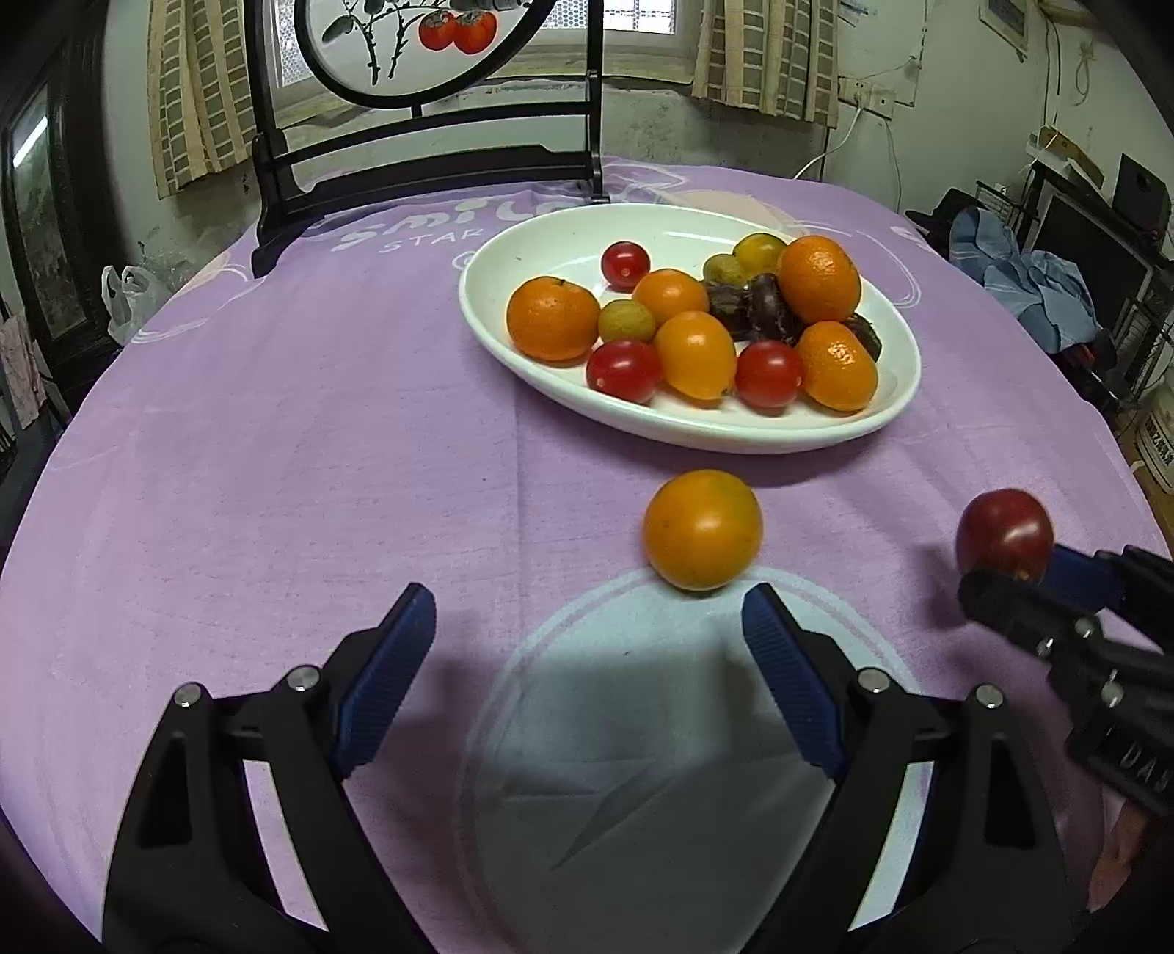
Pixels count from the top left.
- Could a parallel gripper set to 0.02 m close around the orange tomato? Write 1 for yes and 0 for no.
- 0
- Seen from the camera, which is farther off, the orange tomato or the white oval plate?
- the white oval plate
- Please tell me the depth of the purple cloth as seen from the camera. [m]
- 0.113 m
